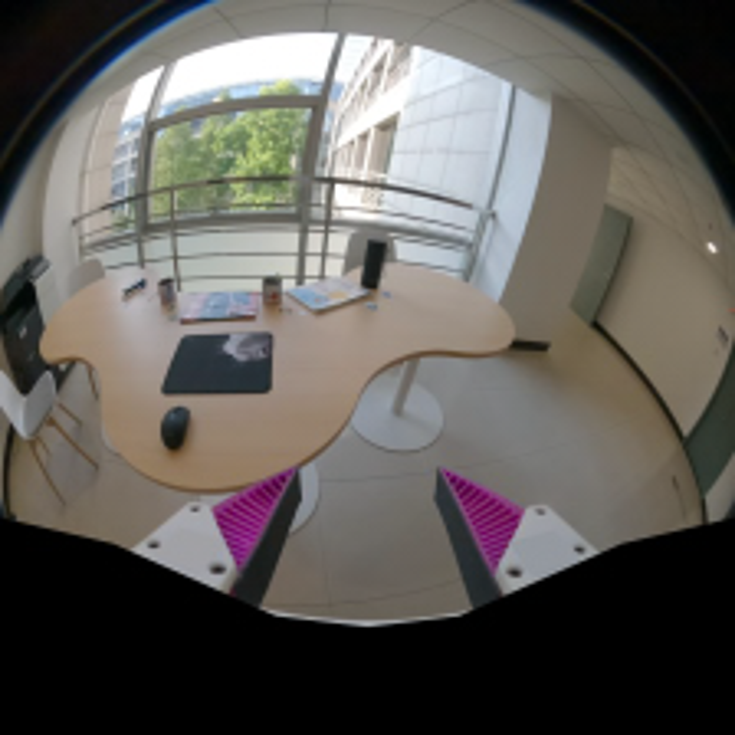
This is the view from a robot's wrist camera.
which nearer the point at [313, 146] vs the wooden table located at [346, 339]	The wooden table located at [346, 339].
which nearer the point at [575, 214] vs the point at [356, 513]	The point at [356, 513].
which nearer the dark mouse located at [175, 428] vs the point at [513, 356]	The dark mouse located at [175, 428].
which nearer the point at [326, 270] vs the point at [264, 280]	The point at [264, 280].
the point at [513, 287] z distance from camera	2.11 m.
